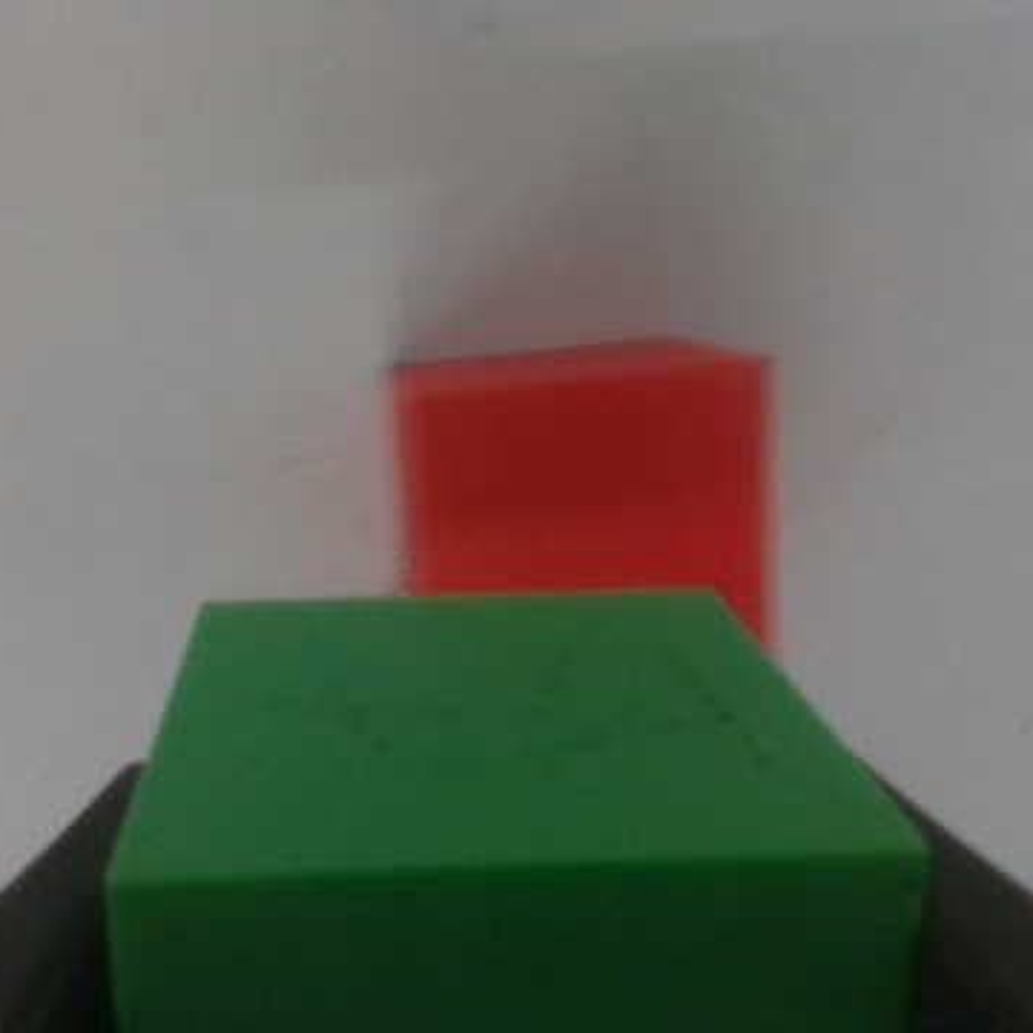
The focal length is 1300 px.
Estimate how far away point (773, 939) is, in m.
0.090
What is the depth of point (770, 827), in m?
0.093
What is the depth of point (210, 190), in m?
0.208
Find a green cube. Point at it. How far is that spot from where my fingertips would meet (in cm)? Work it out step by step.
Where the fingertips would meet: pixel (494, 835), depth: about 11.9 cm
Green cube: pixel (506, 816), depth: about 9.0 cm
Ahead = object depth - fingertip depth = 9.0 - 11.9 = -2.9 cm
Right of the fingertips: about 0.0 cm
Down from the fingertips: about -0.8 cm
Distance = sqrt(ahead^2 + right^2 + down^2) = sqrt((-2.9)^2 + 0.0^2 + (-0.8)^2) = 3.0 cm
